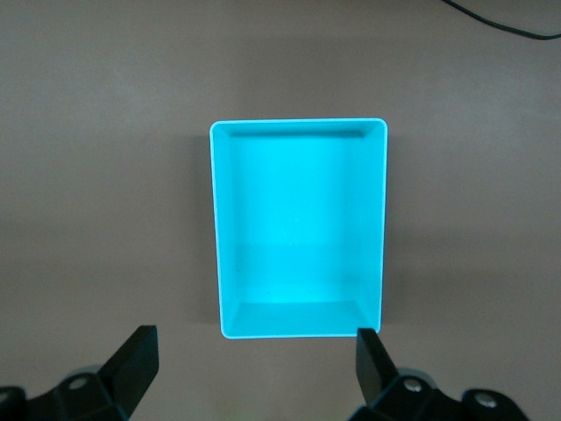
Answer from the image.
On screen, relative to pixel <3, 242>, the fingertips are lower.
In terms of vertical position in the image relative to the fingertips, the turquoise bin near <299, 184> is further up.
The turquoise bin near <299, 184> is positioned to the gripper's right.
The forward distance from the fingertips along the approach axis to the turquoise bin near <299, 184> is 41 cm.
